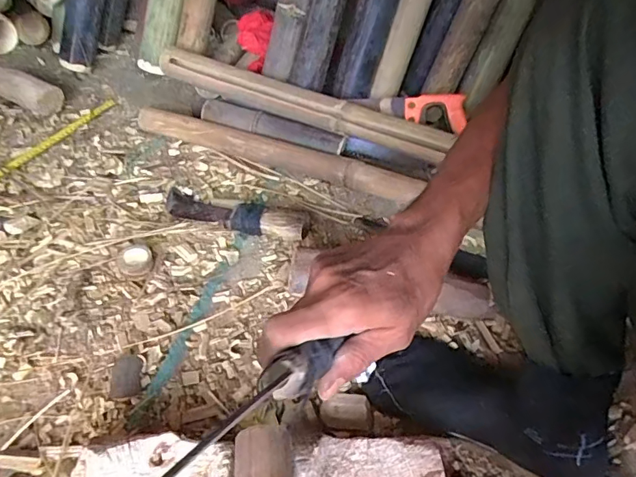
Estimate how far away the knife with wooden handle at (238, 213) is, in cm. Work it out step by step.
Endpoints: (166, 202), (309, 229)
Actual size ~ 22.2 cm
Size in the image = sqrt((309 - 166)**2 + (229 - 202)**2) = 146 px
Focal length ~ 470 px
Distance = focal length * actual size / size in the image = 470 * 22.2 / 146 = 71.5 cm
